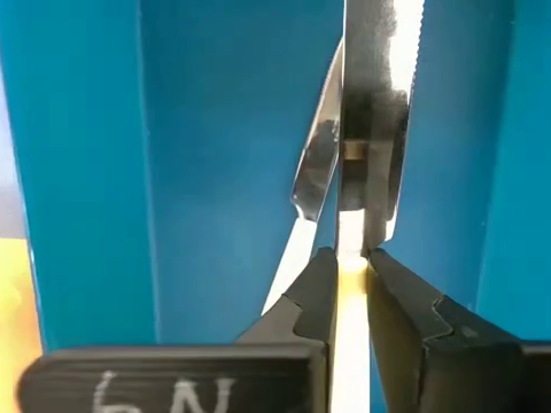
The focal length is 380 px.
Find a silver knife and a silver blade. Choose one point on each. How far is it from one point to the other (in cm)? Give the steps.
Silver knife: at (318, 160), depth ≈ 17.4 cm
Silver blade: at (382, 21), depth ≈ 7.7 cm
Offset across the image ≈ 2.2 cm
Depth offset = 17.4 - 7.7 = 9.7 cm
Distance = √(offset across the image² + depth offset²) = √(2.2² + 9.7²) = 9.9 cm
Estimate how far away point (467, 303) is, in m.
0.189
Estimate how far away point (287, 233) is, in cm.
18.4
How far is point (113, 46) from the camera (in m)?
0.146
